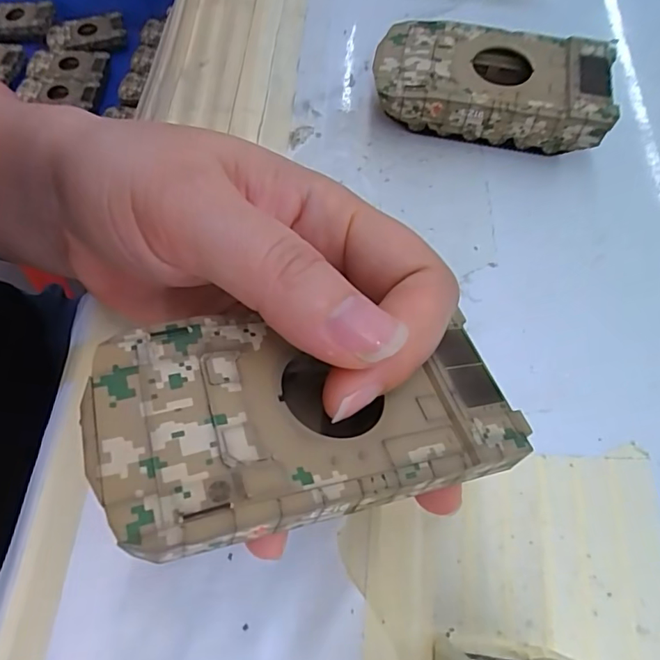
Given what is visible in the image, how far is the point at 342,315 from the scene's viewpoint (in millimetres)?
102

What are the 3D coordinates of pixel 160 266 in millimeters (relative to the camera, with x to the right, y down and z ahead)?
(-40, -15, 119)

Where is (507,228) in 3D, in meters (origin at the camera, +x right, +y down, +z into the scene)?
(0.073, -0.041, 0.207)

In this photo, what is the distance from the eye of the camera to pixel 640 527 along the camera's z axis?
0.524 ft

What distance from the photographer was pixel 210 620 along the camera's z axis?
0.143 metres

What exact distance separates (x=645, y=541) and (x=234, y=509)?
5.40 inches

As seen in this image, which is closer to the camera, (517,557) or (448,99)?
(517,557)

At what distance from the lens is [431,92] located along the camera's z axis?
20.5cm

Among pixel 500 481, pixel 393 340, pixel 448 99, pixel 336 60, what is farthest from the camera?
pixel 336 60

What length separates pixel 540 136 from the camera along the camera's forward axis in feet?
0.689

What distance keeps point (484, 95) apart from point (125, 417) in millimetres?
185

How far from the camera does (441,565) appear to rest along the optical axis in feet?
0.498

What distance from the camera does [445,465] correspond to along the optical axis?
0.371ft

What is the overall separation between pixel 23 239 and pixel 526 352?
19.0 centimetres

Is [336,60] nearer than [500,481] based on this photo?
No

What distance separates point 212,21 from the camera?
246mm

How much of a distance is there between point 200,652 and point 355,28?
0.271m

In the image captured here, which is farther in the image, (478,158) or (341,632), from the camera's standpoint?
(478,158)

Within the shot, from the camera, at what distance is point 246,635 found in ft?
0.465

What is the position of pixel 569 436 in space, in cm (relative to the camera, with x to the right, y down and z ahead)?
(8.1, 3.6, 17.1)

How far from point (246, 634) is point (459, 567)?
66 millimetres

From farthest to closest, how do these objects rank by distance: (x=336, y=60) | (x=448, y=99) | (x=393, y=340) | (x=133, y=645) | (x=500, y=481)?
(x=336, y=60), (x=448, y=99), (x=500, y=481), (x=133, y=645), (x=393, y=340)

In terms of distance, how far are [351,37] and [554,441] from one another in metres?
0.211
